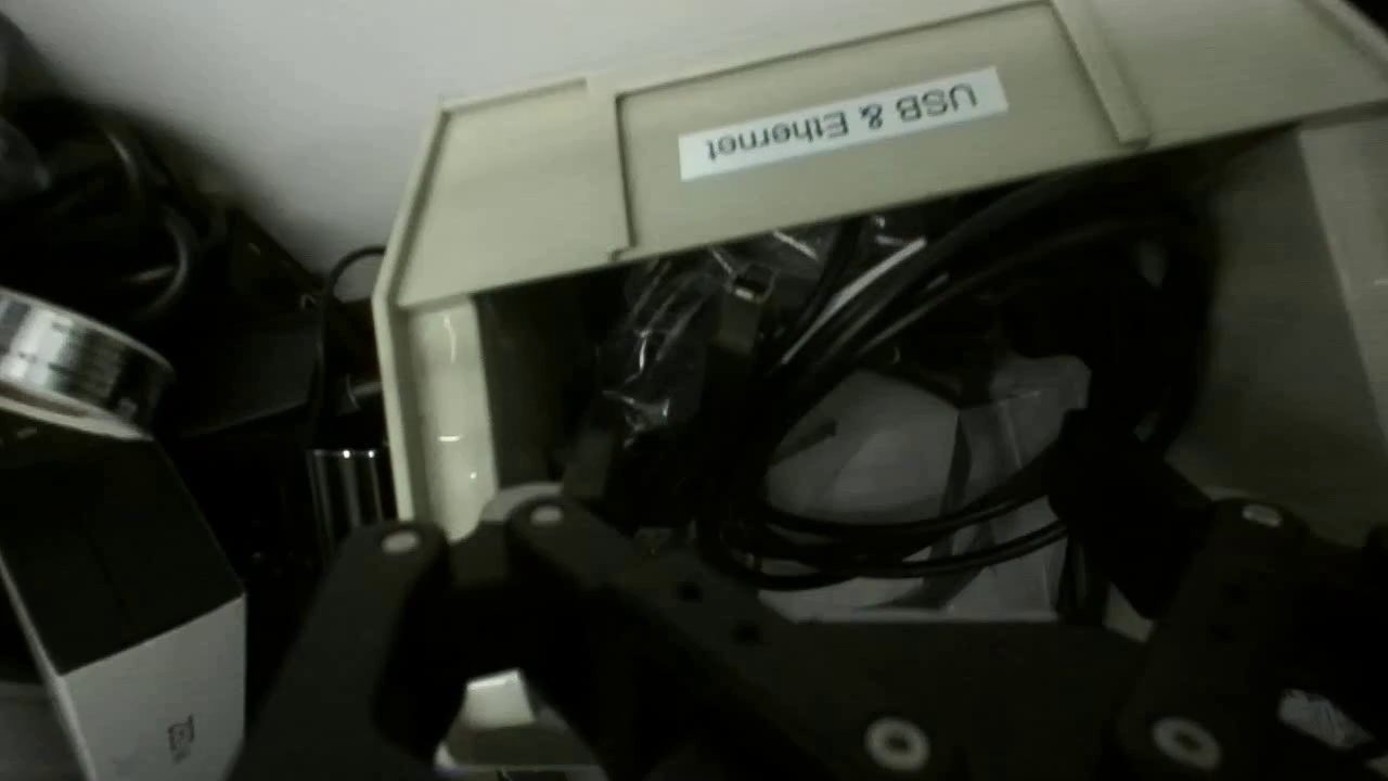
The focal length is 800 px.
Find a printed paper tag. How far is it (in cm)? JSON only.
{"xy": [947, 101], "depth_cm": 16.7}
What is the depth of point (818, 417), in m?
0.284
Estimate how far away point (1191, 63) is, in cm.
16.2
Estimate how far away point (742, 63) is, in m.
0.177
